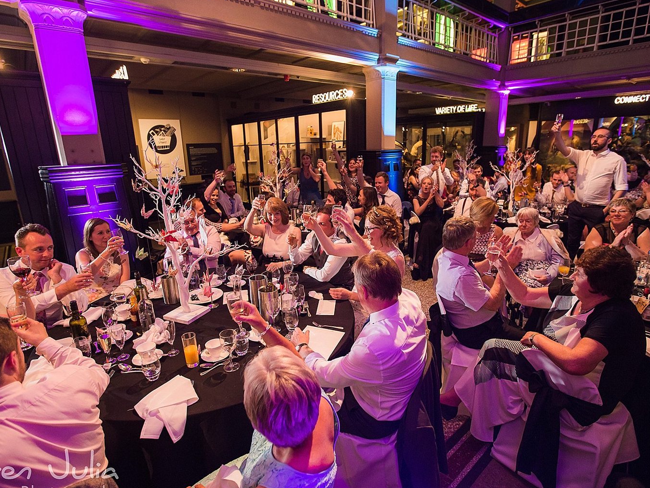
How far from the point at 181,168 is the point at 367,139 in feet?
22.0

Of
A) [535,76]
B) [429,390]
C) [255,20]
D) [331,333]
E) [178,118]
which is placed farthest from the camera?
[178,118]

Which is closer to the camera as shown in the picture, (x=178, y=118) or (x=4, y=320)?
(x=4, y=320)

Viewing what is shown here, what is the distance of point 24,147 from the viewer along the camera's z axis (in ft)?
17.1

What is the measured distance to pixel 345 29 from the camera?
6.39 m

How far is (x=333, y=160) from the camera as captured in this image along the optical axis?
9813mm

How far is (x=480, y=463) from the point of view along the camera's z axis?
218cm

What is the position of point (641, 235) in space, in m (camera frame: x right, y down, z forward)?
(3.27, -0.09, 3.37)

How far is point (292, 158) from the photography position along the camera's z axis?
10.6 m

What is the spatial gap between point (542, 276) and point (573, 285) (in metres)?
1.18

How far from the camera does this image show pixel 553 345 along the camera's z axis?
1674 millimetres

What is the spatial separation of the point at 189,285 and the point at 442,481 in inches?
90.9

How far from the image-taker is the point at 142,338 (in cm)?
206

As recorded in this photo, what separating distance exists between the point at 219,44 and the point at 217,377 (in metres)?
6.50

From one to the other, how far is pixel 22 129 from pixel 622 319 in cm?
733

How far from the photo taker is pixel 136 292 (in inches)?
92.3

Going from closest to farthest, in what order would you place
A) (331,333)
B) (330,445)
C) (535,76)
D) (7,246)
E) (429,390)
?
(330,445) < (429,390) < (331,333) < (7,246) < (535,76)

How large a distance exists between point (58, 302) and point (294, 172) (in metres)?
7.57

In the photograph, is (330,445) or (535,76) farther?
(535,76)

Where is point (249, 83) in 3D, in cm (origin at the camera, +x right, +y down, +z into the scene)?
(-225, -481, 996)

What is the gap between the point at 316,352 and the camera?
1.77m

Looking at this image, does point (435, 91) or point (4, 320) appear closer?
point (4, 320)

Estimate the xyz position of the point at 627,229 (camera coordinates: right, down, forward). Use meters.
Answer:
(2.72, -0.13, 2.94)
